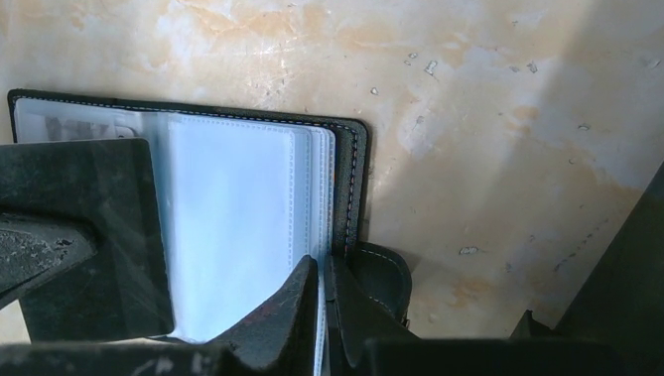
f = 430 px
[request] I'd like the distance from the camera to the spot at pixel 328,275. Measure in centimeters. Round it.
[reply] 14 centimeters.
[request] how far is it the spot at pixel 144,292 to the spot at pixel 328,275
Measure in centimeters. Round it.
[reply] 8 centimeters.
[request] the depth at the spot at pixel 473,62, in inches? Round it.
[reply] 5 inches.
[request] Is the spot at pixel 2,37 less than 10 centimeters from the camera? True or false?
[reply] False.
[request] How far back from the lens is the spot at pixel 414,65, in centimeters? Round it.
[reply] 13 centimeters.
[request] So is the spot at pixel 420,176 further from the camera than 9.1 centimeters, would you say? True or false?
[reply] True.
